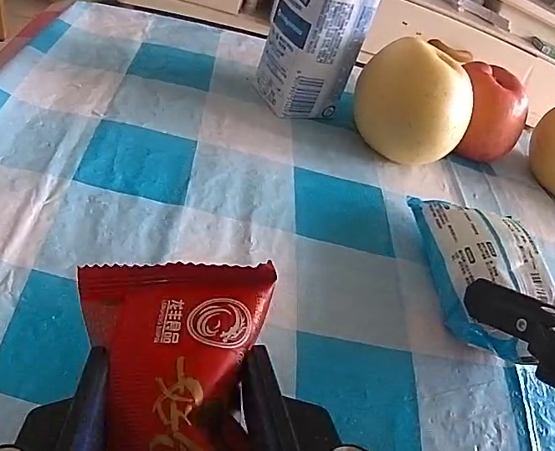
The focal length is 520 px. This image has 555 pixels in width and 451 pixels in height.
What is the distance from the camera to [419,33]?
1.308 meters

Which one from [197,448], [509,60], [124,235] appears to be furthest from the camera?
[509,60]

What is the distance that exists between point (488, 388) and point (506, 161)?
9.12 inches

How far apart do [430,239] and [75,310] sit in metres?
0.173

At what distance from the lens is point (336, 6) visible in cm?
27.4

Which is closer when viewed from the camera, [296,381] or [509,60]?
[296,381]

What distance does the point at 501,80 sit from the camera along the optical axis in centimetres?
34.6

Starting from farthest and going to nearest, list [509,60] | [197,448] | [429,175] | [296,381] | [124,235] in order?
[509,60], [429,175], [124,235], [296,381], [197,448]

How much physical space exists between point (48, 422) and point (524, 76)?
5.245 feet

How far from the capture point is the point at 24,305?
17.5 centimetres

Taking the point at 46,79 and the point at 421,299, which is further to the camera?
the point at 46,79

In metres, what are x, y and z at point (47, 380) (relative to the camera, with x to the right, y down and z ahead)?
(-0.077, 0.054, 0.158)

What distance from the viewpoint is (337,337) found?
0.215 m

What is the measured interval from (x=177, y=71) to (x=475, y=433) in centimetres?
28.0

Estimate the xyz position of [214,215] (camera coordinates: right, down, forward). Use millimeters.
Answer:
(-30, -5, 244)

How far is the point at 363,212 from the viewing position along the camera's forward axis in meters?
0.281

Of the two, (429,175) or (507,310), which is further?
(429,175)

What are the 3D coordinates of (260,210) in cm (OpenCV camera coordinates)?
(-0.8, -0.7, 25.6)

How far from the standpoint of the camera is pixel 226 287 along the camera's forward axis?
12.1 cm

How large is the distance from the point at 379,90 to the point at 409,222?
3.16 inches

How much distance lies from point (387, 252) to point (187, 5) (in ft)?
3.950

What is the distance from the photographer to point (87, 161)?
0.242 m

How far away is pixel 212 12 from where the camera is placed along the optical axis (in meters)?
1.284
